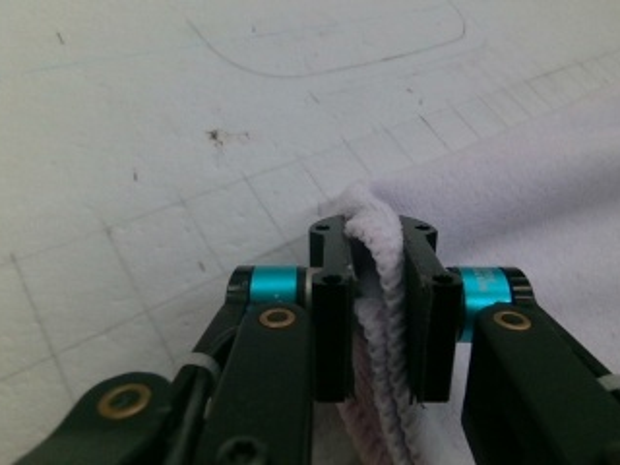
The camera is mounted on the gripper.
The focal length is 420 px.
depth gap the spot at [105, 113] vs the spot at [49, 235] (metres): 0.022
depth gap the spot at [165, 57] vs the spot at [444, 415] (metres): 0.053
depth gap the spot at [157, 239] vs the spot at [237, 301] (metres): 0.029
lens-to-spot at [74, 295] distance (metres): 0.096
distance from the spot at [105, 113] to the spot at [49, 235] (metres): 0.042
